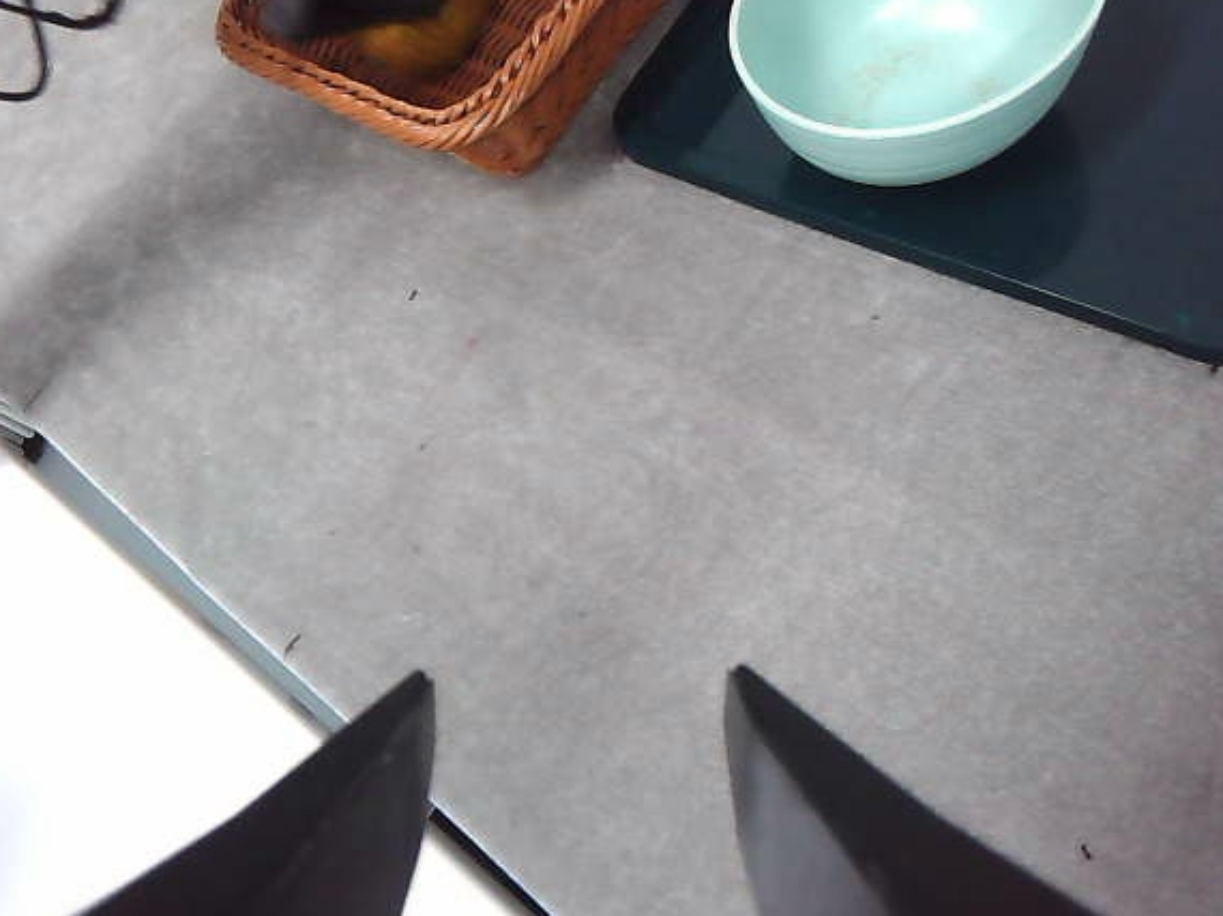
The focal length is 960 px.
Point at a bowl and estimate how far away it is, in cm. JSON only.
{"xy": [915, 54], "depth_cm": 36.9}
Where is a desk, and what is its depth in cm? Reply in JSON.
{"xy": [623, 449], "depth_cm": 35.6}
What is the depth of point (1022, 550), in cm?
29.4
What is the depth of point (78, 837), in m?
0.37
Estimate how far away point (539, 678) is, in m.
0.33
